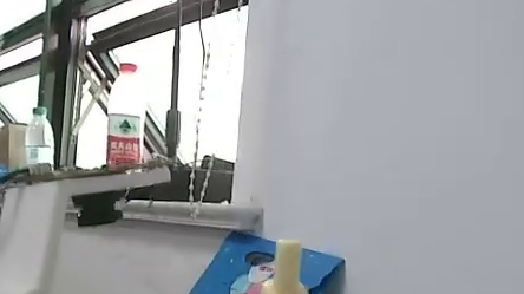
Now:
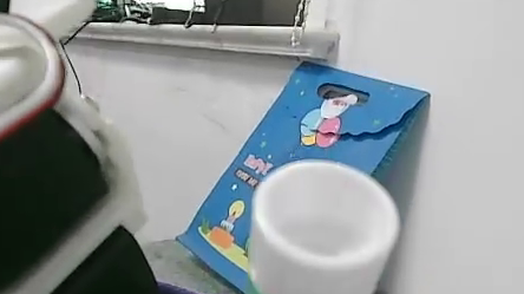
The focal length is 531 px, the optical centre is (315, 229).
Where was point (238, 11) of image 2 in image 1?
[172, 188]
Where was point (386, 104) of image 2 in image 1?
[307, 270]
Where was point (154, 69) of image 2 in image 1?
[90, 239]
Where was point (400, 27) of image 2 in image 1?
[314, 203]
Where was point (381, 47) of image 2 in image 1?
[300, 220]
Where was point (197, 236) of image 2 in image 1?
out of view
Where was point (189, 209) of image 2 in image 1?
out of view
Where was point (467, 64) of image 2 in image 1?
[373, 233]
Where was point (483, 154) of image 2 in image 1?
out of view
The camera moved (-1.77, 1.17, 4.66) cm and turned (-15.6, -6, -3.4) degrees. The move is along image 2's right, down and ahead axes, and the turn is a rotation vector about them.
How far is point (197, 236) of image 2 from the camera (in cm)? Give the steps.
In image 1: out of view, so can't triangulate
Estimated depth ≈ 63.0 cm
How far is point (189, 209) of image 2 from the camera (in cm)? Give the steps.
In image 1: out of view, so can't triangulate
Estimated depth ≈ 96.7 cm
